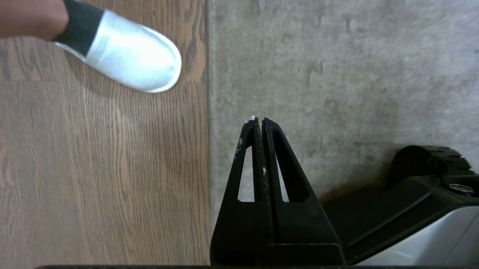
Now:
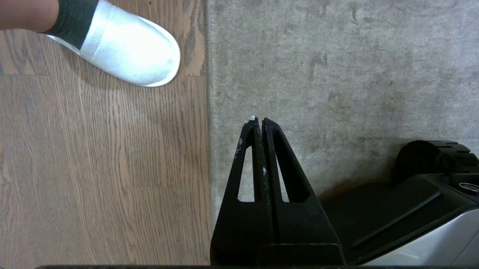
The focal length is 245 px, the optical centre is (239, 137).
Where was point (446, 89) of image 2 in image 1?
[437, 96]
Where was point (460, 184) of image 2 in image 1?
[450, 185]
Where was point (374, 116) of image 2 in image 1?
[369, 121]
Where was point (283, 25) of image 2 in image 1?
[280, 34]
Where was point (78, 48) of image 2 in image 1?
[84, 55]
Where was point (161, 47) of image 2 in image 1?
[164, 54]
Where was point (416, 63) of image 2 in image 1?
[408, 71]
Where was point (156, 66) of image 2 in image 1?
[159, 72]
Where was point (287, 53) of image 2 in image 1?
[284, 61]
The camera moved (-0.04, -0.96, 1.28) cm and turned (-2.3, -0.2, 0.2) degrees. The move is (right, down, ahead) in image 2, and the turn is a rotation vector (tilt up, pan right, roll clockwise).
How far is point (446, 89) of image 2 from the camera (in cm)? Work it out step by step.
Same point in image 1: (437, 96)
Lens distortion: small
Corrected for the turn = (437, 96) rotated by (2.3, 0.2, -0.2) degrees = (440, 85)
Disparity in x = 440 - 446 = -6 px, too small to triangulate
Estimated depth: about 44.2 cm
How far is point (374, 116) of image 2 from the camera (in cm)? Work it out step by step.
Same point in image 1: (369, 121)
Lens distortion: small
Corrected for the turn = (369, 121) rotated by (2.3, 0.2, -0.2) degrees = (370, 111)
Disparity in y = 111 - 116 = -5 px, too small to triangulate
Estimated depth: about 45.9 cm
